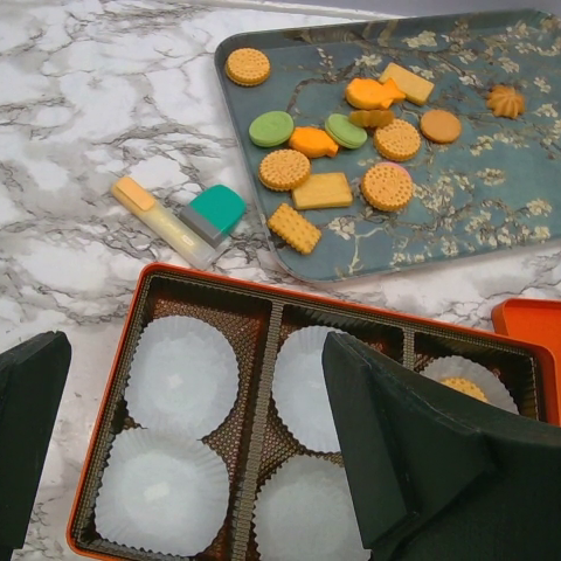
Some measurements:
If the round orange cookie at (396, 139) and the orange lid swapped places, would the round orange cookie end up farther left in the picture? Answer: no
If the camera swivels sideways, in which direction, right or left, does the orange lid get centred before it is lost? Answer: right
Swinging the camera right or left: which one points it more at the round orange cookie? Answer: right
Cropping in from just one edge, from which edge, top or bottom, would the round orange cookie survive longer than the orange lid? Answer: bottom
